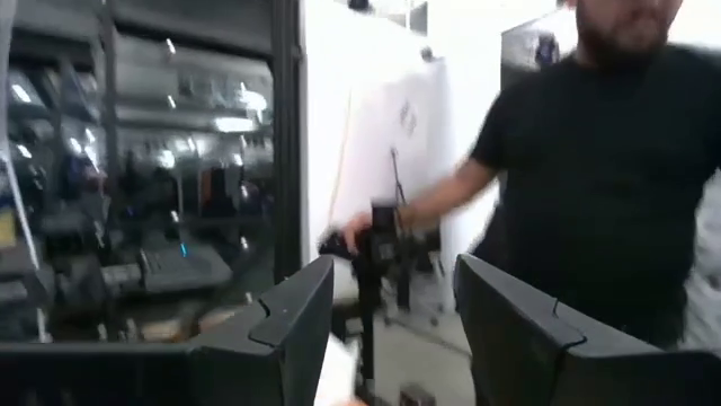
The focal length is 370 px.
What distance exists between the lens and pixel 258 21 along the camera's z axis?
3050 mm

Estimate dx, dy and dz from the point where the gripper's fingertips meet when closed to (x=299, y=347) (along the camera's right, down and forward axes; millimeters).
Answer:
(-21, 4, -50)

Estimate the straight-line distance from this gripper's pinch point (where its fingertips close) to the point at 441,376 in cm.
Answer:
222.9

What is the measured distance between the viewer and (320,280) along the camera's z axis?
0.086 metres

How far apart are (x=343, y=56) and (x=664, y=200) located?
70.28 inches

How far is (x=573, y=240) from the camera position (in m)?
0.552

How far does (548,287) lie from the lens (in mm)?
586

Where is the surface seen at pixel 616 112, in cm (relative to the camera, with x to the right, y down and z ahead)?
(36.6, -13.6, 52.2)

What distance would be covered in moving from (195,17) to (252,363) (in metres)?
3.268

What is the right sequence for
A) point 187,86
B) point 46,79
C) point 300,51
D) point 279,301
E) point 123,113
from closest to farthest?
point 279,301, point 300,51, point 46,79, point 123,113, point 187,86

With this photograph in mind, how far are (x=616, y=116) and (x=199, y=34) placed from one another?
2947 mm

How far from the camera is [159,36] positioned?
254.0cm

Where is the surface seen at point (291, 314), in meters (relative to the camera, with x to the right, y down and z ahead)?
(-0.014, 0.020, 0.069)

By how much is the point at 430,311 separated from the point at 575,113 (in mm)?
2610

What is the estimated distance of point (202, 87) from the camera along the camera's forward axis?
273.6 cm

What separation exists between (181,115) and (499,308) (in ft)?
9.770

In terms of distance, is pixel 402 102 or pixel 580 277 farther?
pixel 402 102

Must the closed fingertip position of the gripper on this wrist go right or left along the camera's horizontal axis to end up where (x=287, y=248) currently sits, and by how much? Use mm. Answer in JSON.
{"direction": "left", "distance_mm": 179}

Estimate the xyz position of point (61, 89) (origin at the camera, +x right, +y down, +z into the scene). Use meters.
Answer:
(-1.784, -0.690, 2.127)

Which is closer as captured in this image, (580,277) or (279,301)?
(279,301)

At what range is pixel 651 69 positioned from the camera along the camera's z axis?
1.667 ft

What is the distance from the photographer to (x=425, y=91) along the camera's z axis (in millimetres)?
2459

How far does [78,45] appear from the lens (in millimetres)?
2192

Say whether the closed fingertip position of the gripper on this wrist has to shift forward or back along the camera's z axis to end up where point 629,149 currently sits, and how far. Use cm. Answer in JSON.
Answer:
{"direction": "forward", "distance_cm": 40.2}

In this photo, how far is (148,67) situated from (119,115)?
40.4 centimetres

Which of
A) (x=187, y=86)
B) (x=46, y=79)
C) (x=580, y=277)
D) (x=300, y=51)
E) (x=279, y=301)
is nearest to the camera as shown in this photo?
(x=279, y=301)
